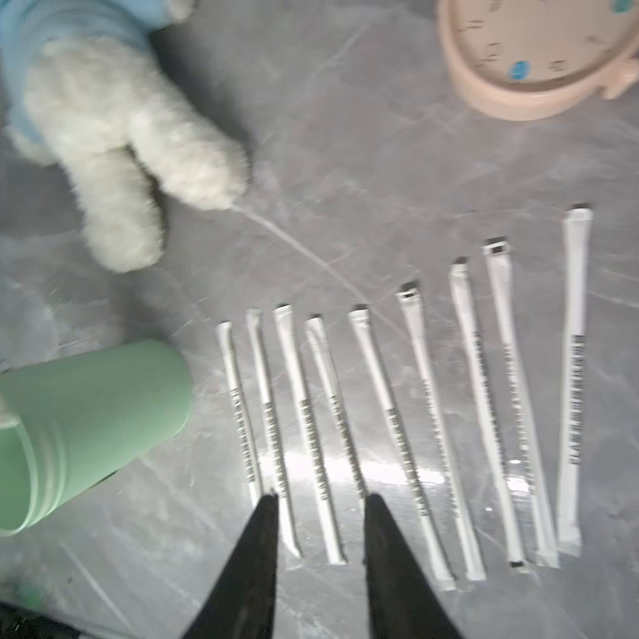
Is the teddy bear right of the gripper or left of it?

left

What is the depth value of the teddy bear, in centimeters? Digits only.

28.6

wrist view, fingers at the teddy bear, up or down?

up

